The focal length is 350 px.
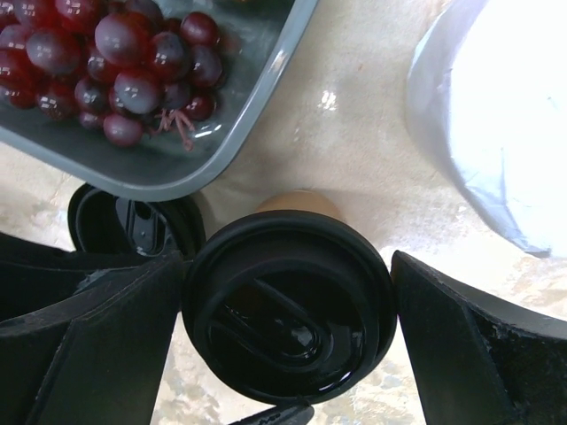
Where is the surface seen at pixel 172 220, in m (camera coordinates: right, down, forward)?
(-0.069, 0.002, 0.204)

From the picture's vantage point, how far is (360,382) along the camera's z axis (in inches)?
10.41

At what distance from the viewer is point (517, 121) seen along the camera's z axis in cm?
9.4

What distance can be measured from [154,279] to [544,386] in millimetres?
106

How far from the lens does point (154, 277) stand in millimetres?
116

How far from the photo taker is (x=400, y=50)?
0.19 meters

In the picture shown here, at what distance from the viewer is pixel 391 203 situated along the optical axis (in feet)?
0.72

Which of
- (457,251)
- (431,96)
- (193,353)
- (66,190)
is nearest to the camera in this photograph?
(431,96)

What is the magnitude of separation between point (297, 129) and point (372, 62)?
0.188 feet

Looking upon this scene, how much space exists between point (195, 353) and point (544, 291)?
256mm

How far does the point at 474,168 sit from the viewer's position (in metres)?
0.10

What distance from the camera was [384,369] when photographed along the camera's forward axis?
256 mm

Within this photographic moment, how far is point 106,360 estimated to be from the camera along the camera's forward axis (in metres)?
0.09

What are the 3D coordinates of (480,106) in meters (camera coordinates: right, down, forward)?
(0.053, -0.031, 0.096)

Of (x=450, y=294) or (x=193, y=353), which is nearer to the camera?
(x=450, y=294)

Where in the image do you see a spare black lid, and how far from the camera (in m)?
(134, 226), 0.232 m

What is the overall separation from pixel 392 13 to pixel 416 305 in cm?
15.7
